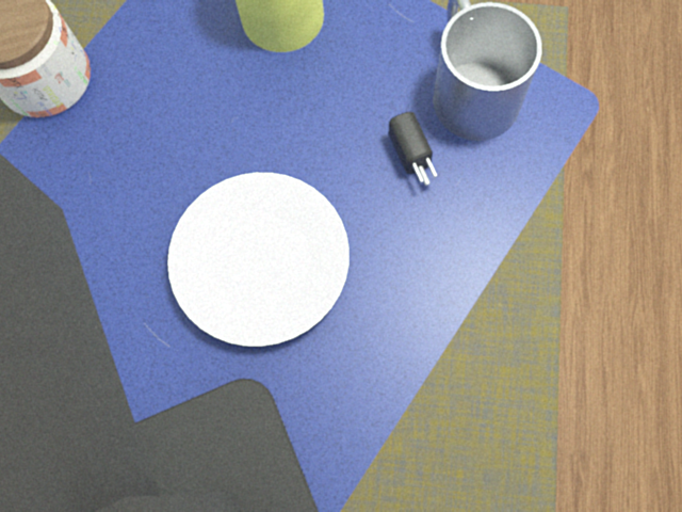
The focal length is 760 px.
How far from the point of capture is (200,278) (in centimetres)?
65.0

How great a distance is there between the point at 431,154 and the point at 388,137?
0.057 m

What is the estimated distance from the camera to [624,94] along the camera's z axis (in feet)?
5.492

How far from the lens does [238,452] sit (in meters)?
0.606

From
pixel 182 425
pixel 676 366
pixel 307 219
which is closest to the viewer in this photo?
pixel 182 425

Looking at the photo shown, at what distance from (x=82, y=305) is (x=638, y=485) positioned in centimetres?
125.8

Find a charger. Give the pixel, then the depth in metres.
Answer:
[411,145], 0.649 metres

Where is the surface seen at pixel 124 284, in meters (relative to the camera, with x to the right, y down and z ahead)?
(-0.187, 0.024, 0.661)

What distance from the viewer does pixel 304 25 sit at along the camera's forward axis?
692 mm

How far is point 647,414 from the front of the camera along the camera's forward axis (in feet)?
4.827

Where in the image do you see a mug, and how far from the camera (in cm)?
(486, 61), 70.0 cm

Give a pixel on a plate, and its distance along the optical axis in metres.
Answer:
(258,259), 0.658 metres

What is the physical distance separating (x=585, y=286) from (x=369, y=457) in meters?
1.062

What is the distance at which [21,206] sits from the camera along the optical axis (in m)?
0.460

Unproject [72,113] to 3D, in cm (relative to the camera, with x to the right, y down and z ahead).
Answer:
(-24.7, -13.1, 71.1)

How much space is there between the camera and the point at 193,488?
1.967ft

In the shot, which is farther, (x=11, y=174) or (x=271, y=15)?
(x=271, y=15)

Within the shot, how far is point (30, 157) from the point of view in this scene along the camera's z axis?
0.699 meters

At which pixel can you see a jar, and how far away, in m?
(22, 53), 0.623 m

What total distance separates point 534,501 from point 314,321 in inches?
8.89

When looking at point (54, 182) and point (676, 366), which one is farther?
point (676, 366)
